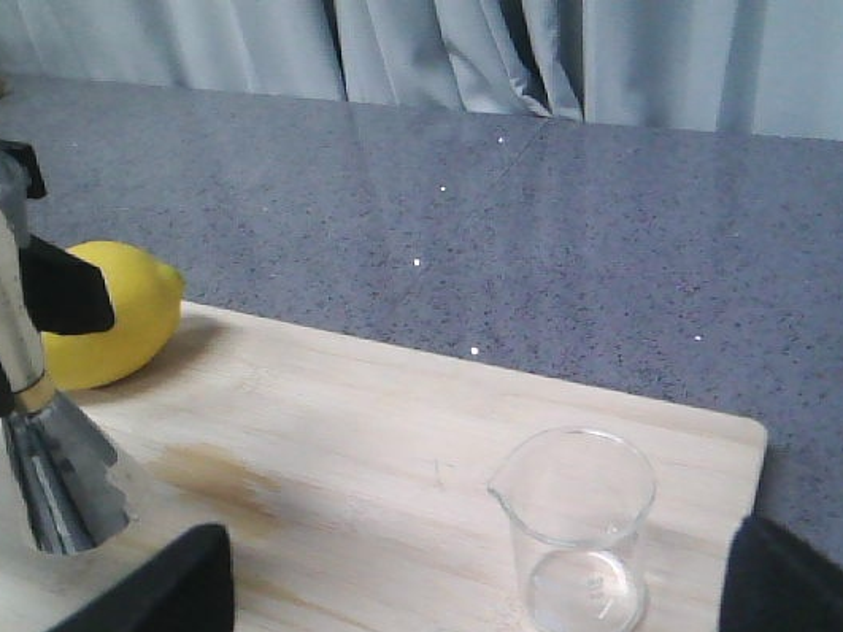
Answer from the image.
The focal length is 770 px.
Prompt: Please report the distance between the lens and the lemon located at (143,285).
Response: The lemon located at (143,285) sits about 38.7 cm away.

Prompt: How much space is there between your fingertips and the wooden board located at (345,453)?
Response: About 24.9 cm straight-line.

Prompt: Figure out whether the lemon located at (143,285) lies left or right of the hand.
Response: Left, judging by the image.

